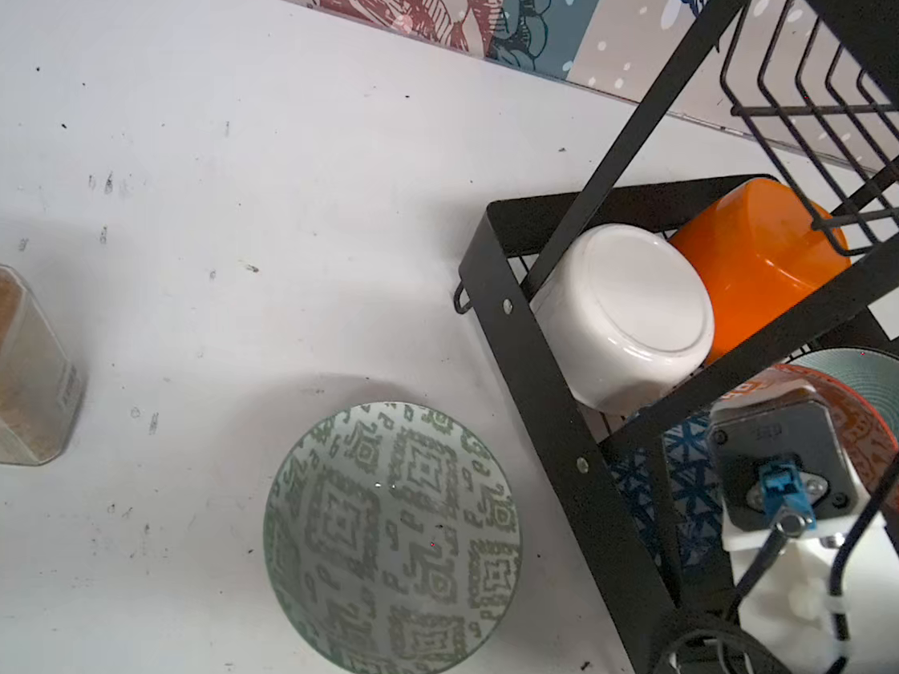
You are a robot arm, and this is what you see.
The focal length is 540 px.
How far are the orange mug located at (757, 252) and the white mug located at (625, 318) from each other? Approx. 10.4 cm.
